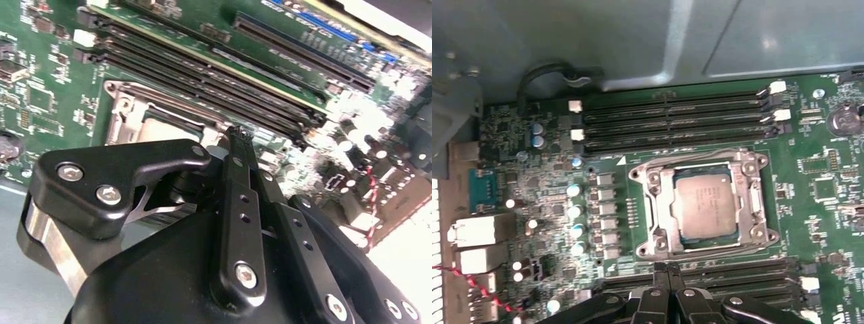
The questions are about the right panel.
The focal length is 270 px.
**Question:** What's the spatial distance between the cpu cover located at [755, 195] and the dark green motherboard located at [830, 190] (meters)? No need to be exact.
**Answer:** approximately 0.06 m

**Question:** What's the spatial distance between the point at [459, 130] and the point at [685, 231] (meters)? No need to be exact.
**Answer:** approximately 0.17 m

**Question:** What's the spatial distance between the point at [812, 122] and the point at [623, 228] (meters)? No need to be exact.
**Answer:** approximately 0.16 m

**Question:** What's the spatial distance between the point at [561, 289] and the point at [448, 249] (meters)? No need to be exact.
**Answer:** approximately 0.08 m

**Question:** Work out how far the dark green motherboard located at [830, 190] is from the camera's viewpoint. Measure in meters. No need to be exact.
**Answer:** approximately 0.20 m

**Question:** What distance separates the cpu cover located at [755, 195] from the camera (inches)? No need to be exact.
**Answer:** approximately 8 in

